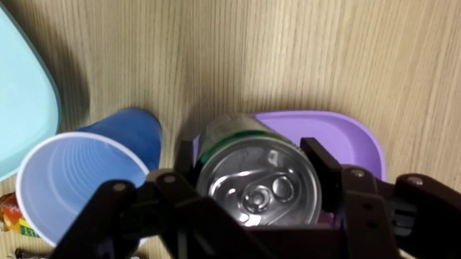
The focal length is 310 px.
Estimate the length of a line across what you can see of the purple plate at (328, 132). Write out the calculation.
Real size ~ 9.9 cm
Edges: (274, 111), (383, 156)
Size in the image = sqrt((383 - 274)**2 + (156 - 111)**2) = 118 px
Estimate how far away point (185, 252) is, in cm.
10.6
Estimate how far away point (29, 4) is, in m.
0.277
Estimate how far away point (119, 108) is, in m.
0.302
